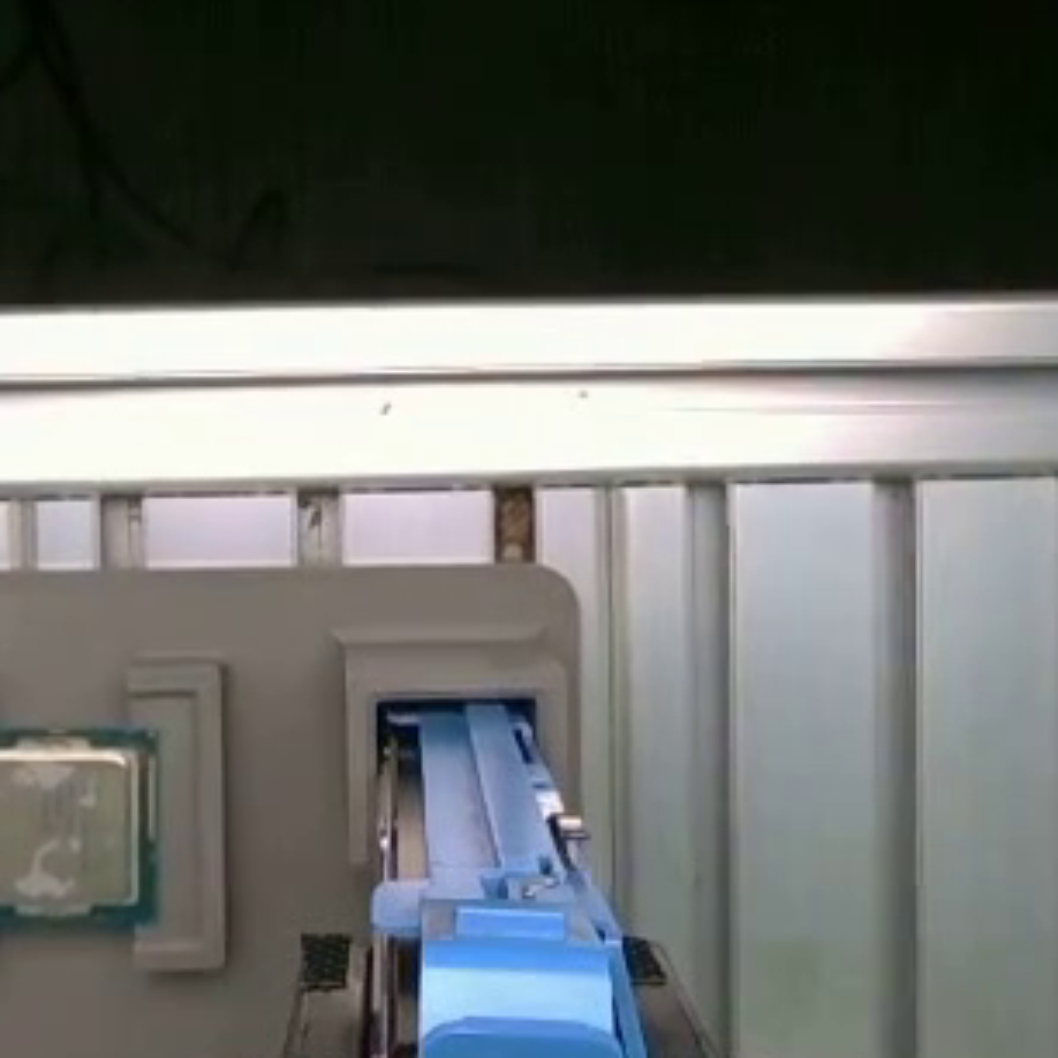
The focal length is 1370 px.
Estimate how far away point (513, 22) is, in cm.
110.9
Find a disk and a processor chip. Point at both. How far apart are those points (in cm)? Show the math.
Disk: pixel (482, 807), depth ≈ 18.0 cm
Processor chip: pixel (53, 828), depth ≈ 25.7 cm
Difference in the image plane ≈ 8.1 cm
Depth difference = 25.7 - 18.0 = 7.7 cm
Total distance = √(difference in the image plane² + depth difference²) = √(8.1² + 7.7²) = 11.2 cm
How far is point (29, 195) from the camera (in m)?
1.097
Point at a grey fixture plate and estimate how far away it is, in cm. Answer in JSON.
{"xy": [12, 648], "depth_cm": 26.5}
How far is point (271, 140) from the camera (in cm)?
110.2
